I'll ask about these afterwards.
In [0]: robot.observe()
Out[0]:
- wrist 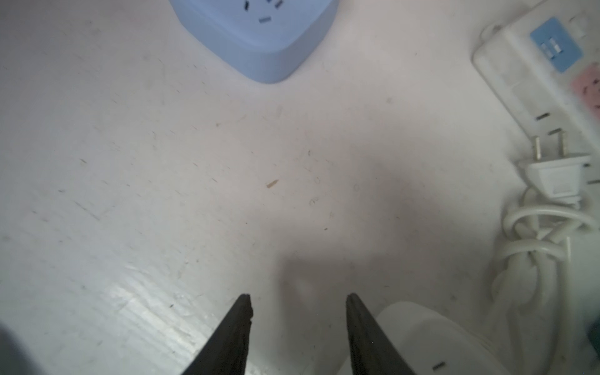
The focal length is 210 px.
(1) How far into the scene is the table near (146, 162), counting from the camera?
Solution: The distance from the camera to the table near (146, 162) is 0.128 m.
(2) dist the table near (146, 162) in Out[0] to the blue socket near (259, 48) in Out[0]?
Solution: The distance from the table near (146, 162) in Out[0] to the blue socket near (259, 48) in Out[0] is 0.093 m.
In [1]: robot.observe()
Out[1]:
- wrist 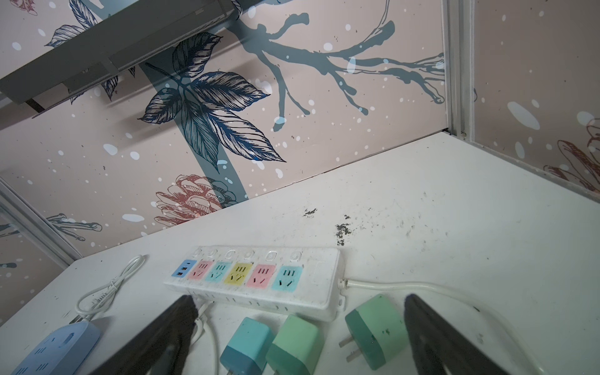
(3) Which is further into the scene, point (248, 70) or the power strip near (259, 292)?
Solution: Comparing the power strip near (259, 292) and point (248, 70), the more distant object is point (248, 70).
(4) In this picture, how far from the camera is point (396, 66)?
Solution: In this image, the depth of point (396, 66) is roughly 0.474 m.
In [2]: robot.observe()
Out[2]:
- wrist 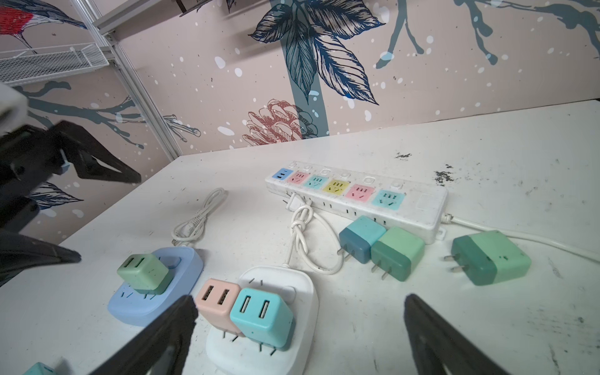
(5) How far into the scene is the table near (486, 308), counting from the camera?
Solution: The depth at the table near (486, 308) is 0.190 m.
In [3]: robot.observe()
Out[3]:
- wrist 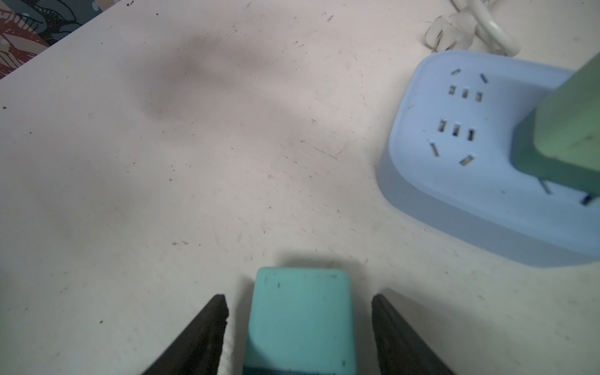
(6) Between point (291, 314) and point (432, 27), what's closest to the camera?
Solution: Out of point (291, 314) and point (432, 27), closest to the camera is point (291, 314).
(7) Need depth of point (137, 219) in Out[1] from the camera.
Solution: Point (137, 219) in Out[1] sits 0.652 m from the camera.
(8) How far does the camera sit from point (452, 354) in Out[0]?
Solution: The picture puts point (452, 354) in Out[0] at a depth of 0.106 m.
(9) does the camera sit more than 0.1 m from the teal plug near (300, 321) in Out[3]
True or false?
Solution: False.
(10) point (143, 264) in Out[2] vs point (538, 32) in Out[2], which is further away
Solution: From the camera's viewpoint, the farther of point (143, 264) in Out[2] and point (538, 32) in Out[2] is point (538, 32) in Out[2].
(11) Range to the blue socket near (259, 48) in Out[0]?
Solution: The picture puts the blue socket near (259, 48) in Out[0] at a depth of 0.121 m.
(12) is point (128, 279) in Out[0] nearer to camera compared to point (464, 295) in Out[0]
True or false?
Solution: True.
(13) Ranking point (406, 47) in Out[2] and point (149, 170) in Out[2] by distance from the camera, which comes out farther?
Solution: Ranking point (406, 47) in Out[2] and point (149, 170) in Out[2] by depth, the farther comes out as point (149, 170) in Out[2].
